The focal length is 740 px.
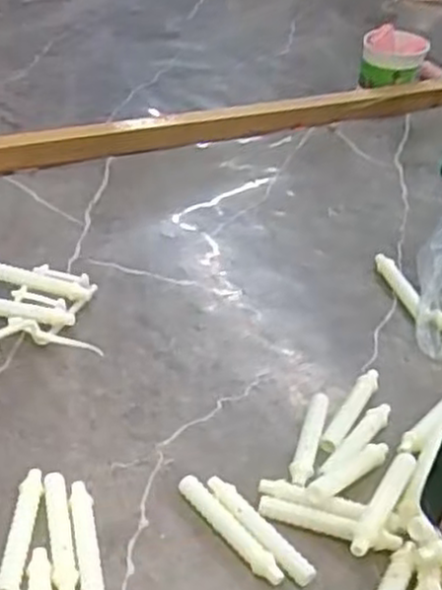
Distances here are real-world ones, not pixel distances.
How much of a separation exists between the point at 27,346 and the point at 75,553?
212 millimetres

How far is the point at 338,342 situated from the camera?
0.661m

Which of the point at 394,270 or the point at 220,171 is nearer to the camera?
the point at 394,270

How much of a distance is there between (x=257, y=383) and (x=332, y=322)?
11.1 centimetres

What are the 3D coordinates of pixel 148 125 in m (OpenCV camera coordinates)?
(-0.081, -0.184, 0.836)

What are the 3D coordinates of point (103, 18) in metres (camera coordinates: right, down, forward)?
(-0.185, -0.426, 1.190)

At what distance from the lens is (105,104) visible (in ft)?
3.027

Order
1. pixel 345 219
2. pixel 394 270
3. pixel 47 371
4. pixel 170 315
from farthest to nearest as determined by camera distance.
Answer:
pixel 345 219
pixel 394 270
pixel 170 315
pixel 47 371

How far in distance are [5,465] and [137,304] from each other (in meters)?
0.217

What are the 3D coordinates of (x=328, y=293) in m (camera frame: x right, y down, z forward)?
(0.099, 0.000, 0.718)

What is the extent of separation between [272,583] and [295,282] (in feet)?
1.095

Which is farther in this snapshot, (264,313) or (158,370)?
(264,313)

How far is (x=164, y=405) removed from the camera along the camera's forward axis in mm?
578

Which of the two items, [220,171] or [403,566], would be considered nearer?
[403,566]

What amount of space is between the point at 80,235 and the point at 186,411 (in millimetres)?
259

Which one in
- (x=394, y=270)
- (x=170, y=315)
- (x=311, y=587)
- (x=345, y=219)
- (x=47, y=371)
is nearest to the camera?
(x=311, y=587)

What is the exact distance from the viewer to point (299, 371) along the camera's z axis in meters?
0.624

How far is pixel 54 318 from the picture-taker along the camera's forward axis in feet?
2.041

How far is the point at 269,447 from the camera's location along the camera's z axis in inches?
21.64

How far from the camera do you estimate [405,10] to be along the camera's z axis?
1.306m

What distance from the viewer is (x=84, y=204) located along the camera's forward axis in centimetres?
78.6

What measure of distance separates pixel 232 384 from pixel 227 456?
0.080 m

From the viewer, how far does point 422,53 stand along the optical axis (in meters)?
0.974
